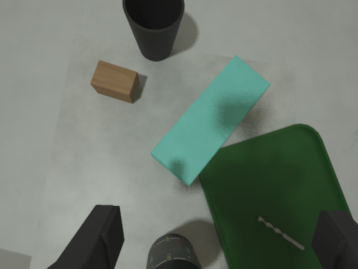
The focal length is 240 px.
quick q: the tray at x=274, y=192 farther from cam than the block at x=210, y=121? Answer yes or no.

yes

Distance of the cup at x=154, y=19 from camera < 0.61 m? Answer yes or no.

yes

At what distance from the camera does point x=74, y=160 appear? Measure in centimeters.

31.1 cm

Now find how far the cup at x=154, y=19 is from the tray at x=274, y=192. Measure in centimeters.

28.7 cm

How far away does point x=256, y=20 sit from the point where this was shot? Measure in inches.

14.4 in

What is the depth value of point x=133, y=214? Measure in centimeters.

30.6 cm

